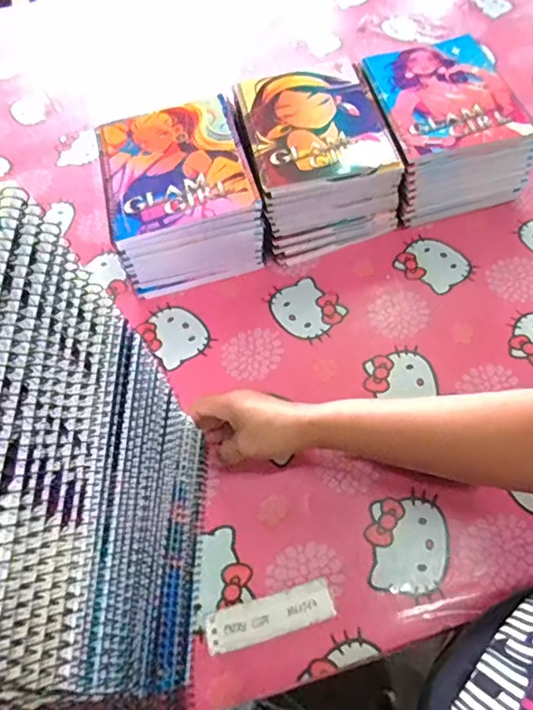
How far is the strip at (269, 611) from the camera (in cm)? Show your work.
Endpoints: (205, 638), (332, 597)
Physical size ≈ 11.3 cm
Size in the image = √((332 − 205)² + (638 − 597)²) = 133 px
Focal length ≈ 510 px
Distance = focal length × physical size / size in the image = 510 × 11.3 / 133 = 43.3 cm
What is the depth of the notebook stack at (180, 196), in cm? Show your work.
Endpoints: (157, 110), (201, 285)
Physical size ≈ 21.8 cm
Size in the image = √((201 − 157)² + (285 − 110)²) = 180 px
Distance = focal length × physical size / size in the image = 510 × 21.8 / 180 = 61.8 cm
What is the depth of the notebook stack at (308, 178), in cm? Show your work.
Endpoints: (292, 71), (334, 251)
Physical size ≈ 23.2 cm
Size in the image = √((334 − 292)² + (251 − 71)²) = 185 px
Distance = focal length × physical size / size in the image = 510 × 23.2 / 185 = 64.0 cm
